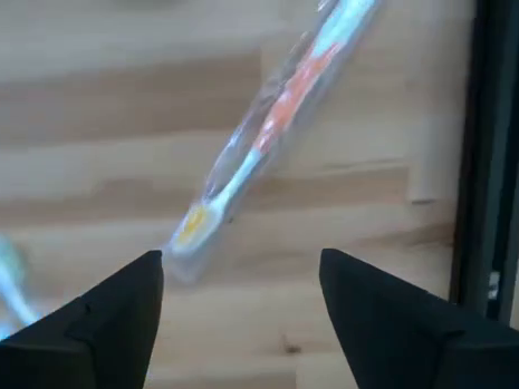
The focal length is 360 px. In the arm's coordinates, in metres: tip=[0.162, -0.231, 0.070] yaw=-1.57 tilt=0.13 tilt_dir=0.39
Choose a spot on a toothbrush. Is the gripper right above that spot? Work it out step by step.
Toothbrush: pixel (348, 16)
Spot straight below the gripper: (242, 201)
Error right in the picture ≈ 0.045 m
Error up in the picture ≈ 0.086 m
Picture right, in the arm's axes = (cos(yaw), sin(yaw)) = (cos(-1.57), sin(-1.57)) = (0.001, -1.000)
Picture up, in the arm's axes = (-sin(yaw), cos(yaw)) = (1.000, 0.001)
Move = error right × picture right + error up × picture up = 0.045 × (0.001, -1.000) + 0.086 × (1.000, 0.001) = (0.086, -0.045) m
Target = tip + move = (0.162, -0.231) + (0.086, -0.045) = (0.248, -0.276) m
Length of the move = √(0.086² + (-0.045)²) = 0.097 m
Lined up (within 0.02 m)? 0.097 ≥ 0.02, so no
